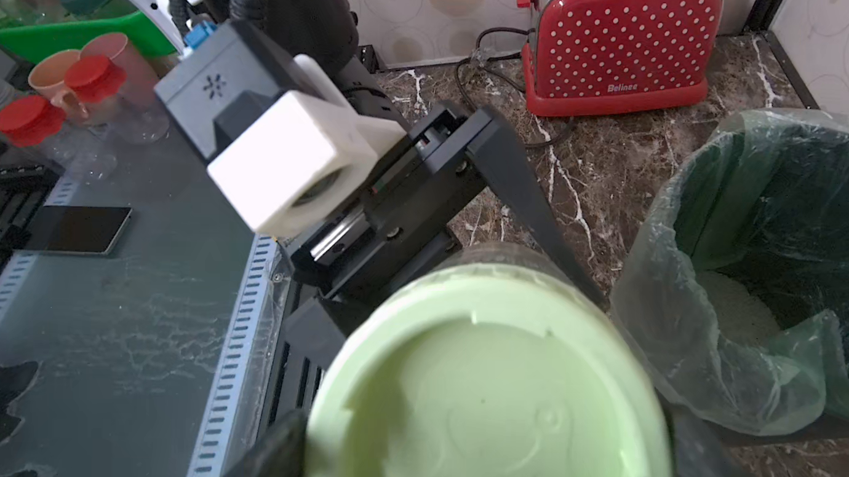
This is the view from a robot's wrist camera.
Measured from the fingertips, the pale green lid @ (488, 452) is 10 mm away.
